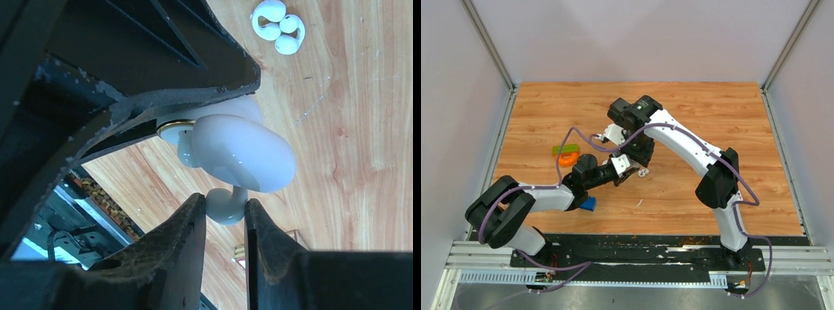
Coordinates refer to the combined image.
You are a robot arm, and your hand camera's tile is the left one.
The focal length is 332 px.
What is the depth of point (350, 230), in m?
0.438
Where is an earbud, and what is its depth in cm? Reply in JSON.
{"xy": [226, 204], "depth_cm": 13.4}
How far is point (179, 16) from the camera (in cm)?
11.1
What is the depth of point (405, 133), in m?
0.320
